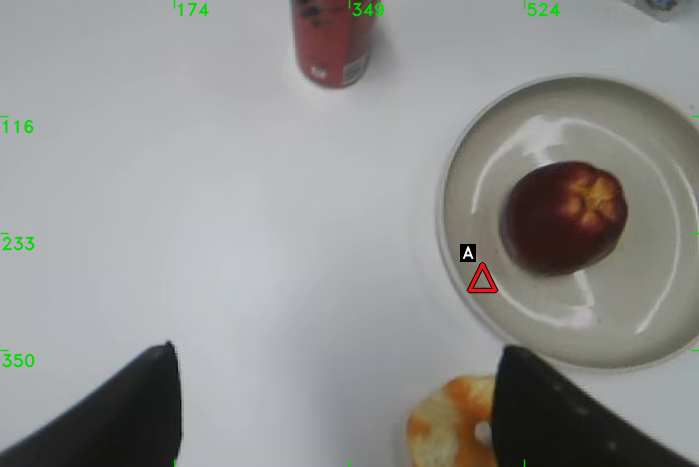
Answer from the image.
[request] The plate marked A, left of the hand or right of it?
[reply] right
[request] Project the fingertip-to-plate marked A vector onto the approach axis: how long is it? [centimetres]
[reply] 26.8 centimeters
